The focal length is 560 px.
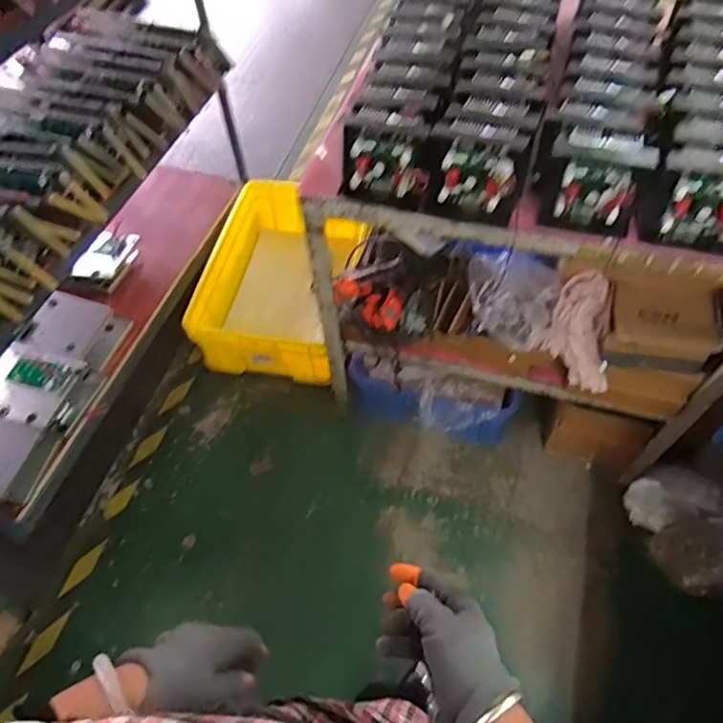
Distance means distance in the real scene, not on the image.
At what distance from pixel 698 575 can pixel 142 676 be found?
120.0cm

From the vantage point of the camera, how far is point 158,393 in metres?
1.575

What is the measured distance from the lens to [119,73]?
4.204 feet

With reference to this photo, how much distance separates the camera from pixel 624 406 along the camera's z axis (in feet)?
3.699

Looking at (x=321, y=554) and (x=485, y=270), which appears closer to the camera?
(x=485, y=270)

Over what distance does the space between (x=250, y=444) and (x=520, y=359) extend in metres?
0.753

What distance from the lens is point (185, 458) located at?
1472 millimetres

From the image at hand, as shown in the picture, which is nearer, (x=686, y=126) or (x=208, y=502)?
(x=686, y=126)

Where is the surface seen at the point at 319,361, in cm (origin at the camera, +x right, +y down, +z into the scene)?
(-10.9, -0.1, 147.2)

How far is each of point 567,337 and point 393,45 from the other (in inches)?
23.72

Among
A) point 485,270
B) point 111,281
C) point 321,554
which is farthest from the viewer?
point 111,281

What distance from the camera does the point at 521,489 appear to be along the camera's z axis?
1.419m

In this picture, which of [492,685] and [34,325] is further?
[34,325]

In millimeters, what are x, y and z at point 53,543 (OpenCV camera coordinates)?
(-720, 425, 1313)

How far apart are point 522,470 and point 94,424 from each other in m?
1.080

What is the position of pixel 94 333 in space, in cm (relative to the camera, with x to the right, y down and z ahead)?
(-69.8, -7.4, 146.8)

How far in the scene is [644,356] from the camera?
100.5cm

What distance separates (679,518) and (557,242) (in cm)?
82.5

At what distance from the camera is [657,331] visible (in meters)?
1.004

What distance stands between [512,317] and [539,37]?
48.5 centimetres

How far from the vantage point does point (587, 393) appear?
1107mm

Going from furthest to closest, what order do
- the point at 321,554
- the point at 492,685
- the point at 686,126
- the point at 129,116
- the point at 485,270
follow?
the point at 321,554, the point at 129,116, the point at 485,270, the point at 686,126, the point at 492,685

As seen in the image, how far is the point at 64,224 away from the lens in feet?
3.784
